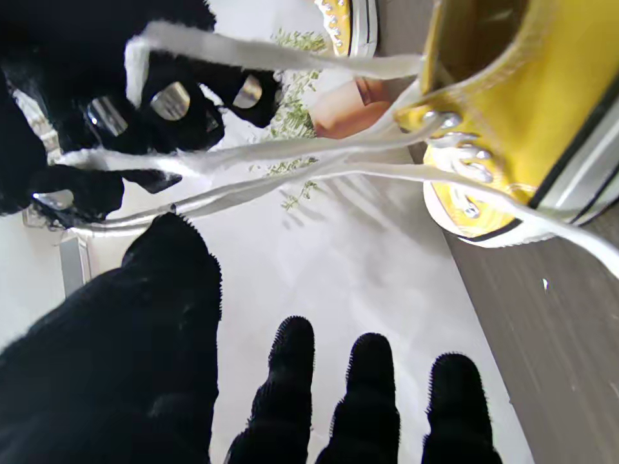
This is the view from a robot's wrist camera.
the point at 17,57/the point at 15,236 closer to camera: the point at 17,57
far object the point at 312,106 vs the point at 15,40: the point at 312,106
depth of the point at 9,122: 3.9 inches
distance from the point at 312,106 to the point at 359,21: 5.5 inches
